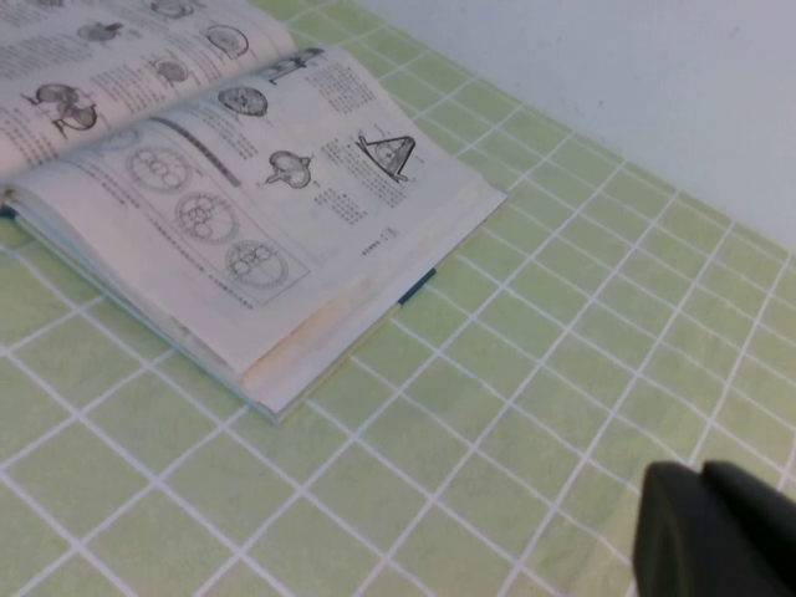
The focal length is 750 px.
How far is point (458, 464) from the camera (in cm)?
37.2
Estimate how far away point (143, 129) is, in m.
0.424
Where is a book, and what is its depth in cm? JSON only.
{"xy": [225, 173], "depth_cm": 43.1}
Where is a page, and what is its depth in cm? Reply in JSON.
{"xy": [90, 67], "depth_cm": 46.4}
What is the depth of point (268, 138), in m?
0.463
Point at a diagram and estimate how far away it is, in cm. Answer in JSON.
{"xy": [158, 168], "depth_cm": 40.9}
